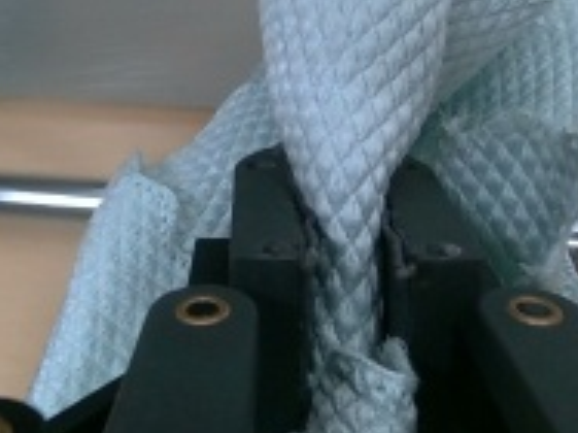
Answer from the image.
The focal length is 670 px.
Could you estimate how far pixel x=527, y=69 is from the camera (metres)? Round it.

Roughly 0.10 m.

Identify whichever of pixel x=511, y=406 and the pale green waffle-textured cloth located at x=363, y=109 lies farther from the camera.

The pale green waffle-textured cloth located at x=363, y=109.

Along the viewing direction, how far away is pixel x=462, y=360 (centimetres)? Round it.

Roughly 8 cm.

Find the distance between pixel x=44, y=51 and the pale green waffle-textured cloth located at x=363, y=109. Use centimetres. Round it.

Roughly 10 cm.

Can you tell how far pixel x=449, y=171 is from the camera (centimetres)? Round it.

Roughly 10 cm.

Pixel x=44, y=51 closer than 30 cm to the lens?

Yes.

